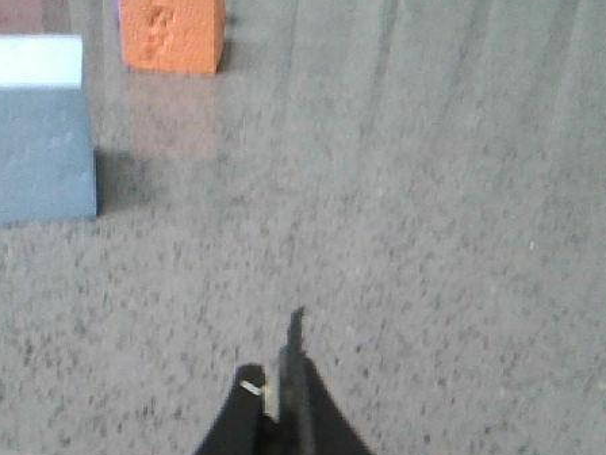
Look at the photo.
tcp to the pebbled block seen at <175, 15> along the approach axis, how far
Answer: About 13.2 inches, forward only.
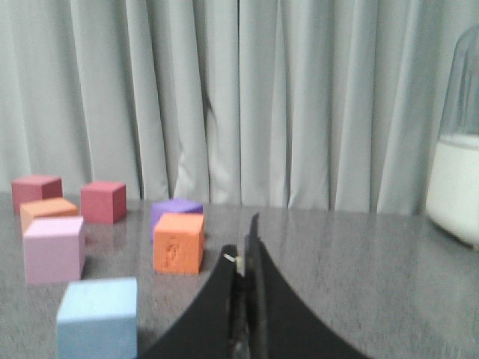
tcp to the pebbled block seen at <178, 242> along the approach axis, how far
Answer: About 12.4 inches, forward only.
